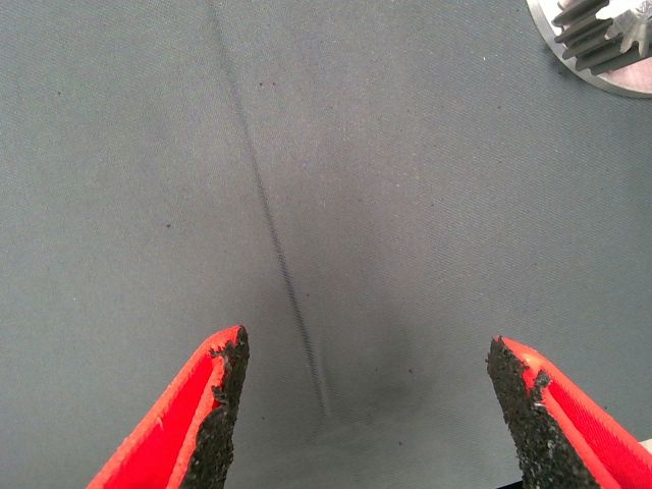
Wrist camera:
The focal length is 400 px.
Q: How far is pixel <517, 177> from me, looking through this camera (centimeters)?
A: Roughly 18.5 centimeters.
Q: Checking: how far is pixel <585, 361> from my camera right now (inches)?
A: Roughly 7.9 inches.
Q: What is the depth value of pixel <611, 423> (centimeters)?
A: Roughly 6.7 centimeters.
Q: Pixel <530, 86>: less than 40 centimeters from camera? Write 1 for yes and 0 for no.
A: 1
